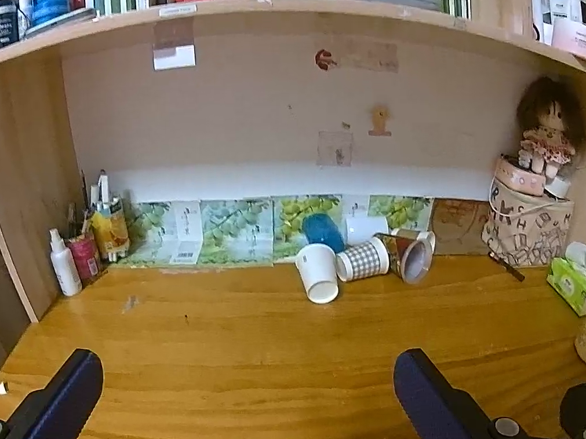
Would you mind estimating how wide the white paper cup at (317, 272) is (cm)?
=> 6.0 centimetres
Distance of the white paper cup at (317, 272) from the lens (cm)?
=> 56.4 centimetres
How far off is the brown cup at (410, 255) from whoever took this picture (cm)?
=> 61.0 centimetres
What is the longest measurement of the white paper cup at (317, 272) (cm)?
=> 10.4 centimetres
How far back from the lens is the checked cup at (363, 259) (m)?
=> 0.596 metres
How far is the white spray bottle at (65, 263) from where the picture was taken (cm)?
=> 59.3 centimetres
